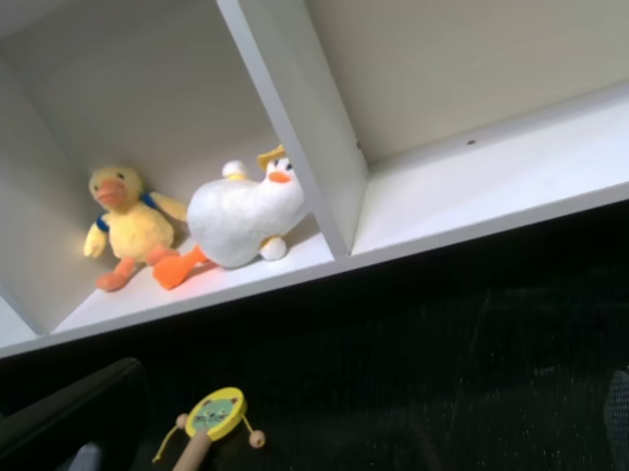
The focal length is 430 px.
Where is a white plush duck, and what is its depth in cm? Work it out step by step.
Pixel: (245, 211)
Opposite edges: (211, 182), (239, 266)
Size in pixels = √((239 − 211)² + (266 − 182)²) = 89 px
Real size ≈ 7.5 cm
Depth = focal length × real size / size in pixels = 430 × 7.5 / 89 = 36.2 cm
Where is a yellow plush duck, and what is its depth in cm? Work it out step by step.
Pixel: (135, 224)
Opposite edges: (131, 276), (139, 176)
Size in pixels = √((139 − 131)² + (276 − 176)²) = 100 px
Real size ≈ 10.7 cm
Depth = focal length × real size / size in pixels = 430 × 10.7 / 100 = 46.0 cm
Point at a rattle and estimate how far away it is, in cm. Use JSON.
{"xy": [216, 414], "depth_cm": 34.1}
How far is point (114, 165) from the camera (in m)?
0.475
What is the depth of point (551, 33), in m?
0.407
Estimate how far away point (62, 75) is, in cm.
43.2
